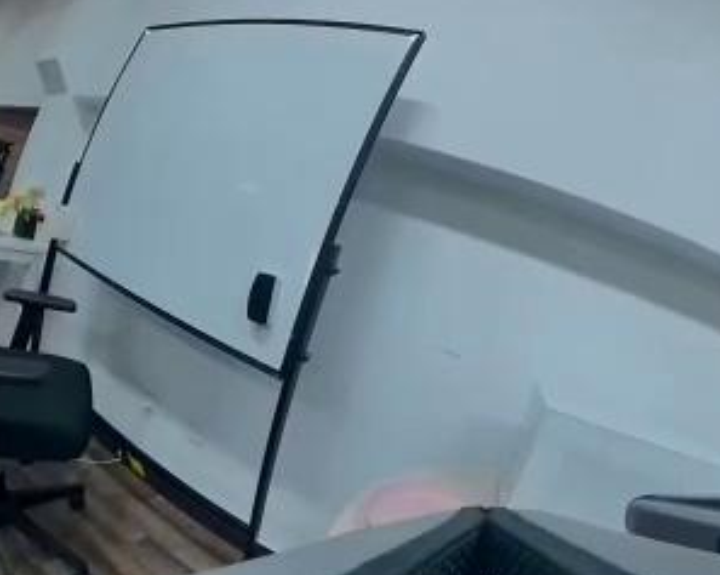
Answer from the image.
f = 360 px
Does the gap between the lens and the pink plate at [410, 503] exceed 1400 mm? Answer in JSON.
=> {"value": false}
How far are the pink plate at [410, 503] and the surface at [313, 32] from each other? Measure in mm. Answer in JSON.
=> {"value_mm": 1181}
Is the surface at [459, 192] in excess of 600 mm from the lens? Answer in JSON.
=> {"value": true}
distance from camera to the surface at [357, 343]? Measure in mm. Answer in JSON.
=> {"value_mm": 1121}
